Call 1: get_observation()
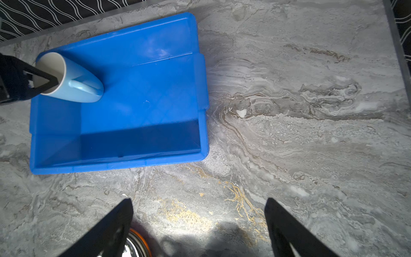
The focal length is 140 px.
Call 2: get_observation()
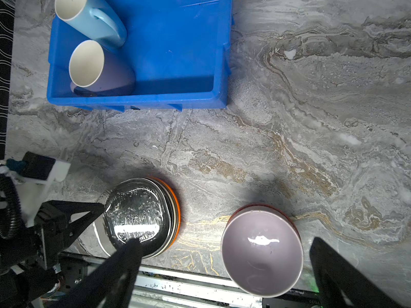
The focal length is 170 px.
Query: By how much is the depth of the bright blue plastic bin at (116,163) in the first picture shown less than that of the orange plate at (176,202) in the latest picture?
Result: 91 mm
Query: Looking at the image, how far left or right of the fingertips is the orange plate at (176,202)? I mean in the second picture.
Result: Left: 94 mm
